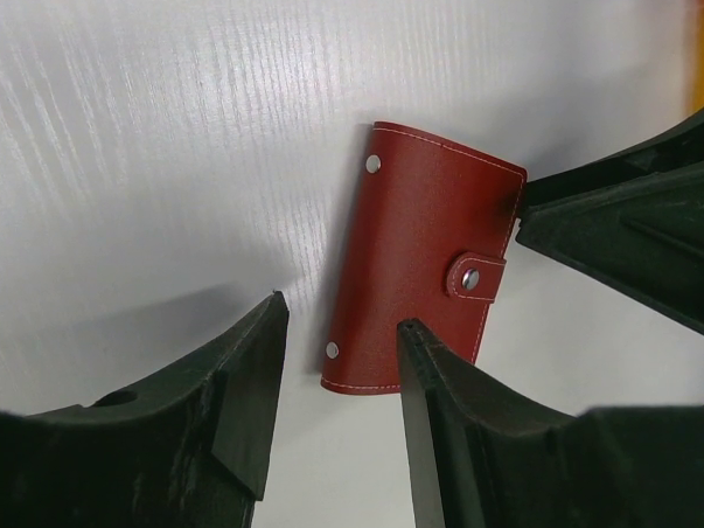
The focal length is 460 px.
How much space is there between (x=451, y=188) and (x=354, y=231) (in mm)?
41

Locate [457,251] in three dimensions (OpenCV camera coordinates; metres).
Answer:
(0.043, -0.005, 0.188)

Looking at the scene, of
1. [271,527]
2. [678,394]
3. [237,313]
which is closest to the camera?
[237,313]

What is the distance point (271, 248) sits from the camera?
16.5 centimetres

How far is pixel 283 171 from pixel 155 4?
0.060 meters

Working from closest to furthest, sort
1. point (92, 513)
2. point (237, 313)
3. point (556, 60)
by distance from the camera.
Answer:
1. point (92, 513)
2. point (237, 313)
3. point (556, 60)

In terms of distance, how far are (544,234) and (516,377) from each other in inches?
4.99

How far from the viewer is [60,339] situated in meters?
0.135

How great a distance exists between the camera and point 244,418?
0.095 m

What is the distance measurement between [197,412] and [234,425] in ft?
0.045

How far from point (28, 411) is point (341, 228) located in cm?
11.7

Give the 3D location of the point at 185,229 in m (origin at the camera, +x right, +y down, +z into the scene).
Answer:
(-0.053, -0.011, 0.147)

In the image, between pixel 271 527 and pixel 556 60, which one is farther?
pixel 556 60

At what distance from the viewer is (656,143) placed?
0.630ft

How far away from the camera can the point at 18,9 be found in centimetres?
11.4

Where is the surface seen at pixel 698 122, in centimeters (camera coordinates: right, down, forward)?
(14.5, -5.9, 18.7)

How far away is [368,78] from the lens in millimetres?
170

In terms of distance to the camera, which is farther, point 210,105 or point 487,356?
point 487,356

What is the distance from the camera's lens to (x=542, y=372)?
0.925ft

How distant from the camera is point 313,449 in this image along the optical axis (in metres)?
0.197

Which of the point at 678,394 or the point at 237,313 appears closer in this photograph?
the point at 237,313

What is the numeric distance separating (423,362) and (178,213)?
0.092 metres

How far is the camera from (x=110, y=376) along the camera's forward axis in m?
0.145
